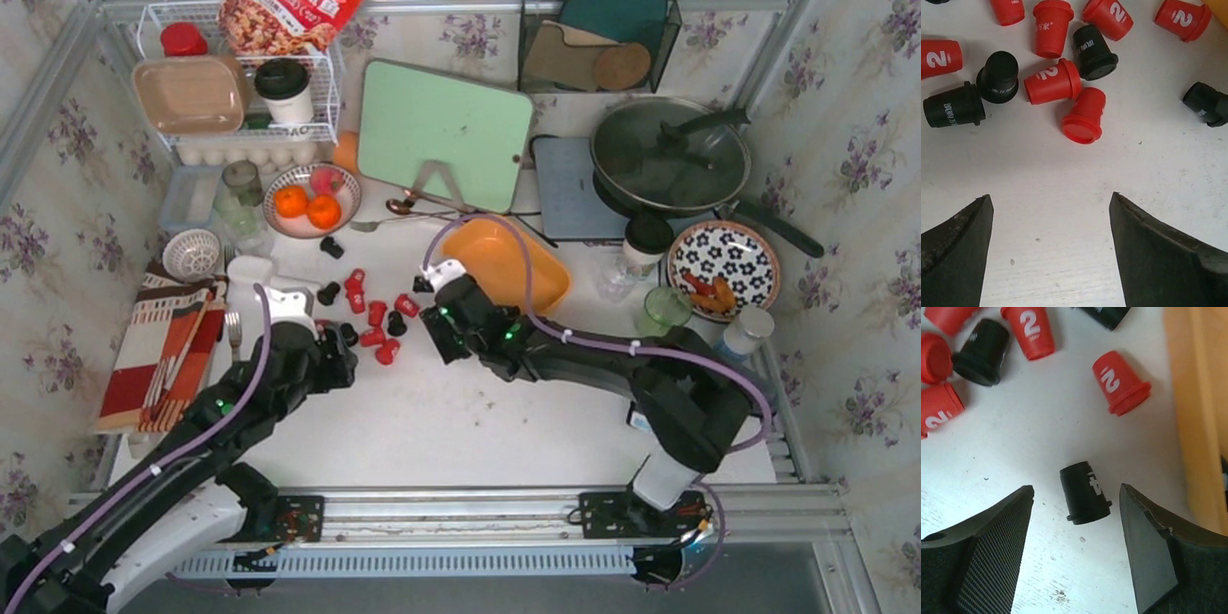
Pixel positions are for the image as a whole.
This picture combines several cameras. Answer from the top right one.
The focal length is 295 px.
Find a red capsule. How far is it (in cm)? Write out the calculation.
Position in the image: (1082, 116)
Edges: (1073, 140), (1103, 94)
Size in the image = sqrt((1103 - 1073)^2 + (140 - 94)^2) = 55 px
Physical size ≈ 4.8 cm
Depth = focal length * physical size / size in the image = 295 * 4.8 / 55 = 25.7 cm
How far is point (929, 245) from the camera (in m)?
0.09
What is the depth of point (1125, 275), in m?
0.11
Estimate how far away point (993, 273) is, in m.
0.25
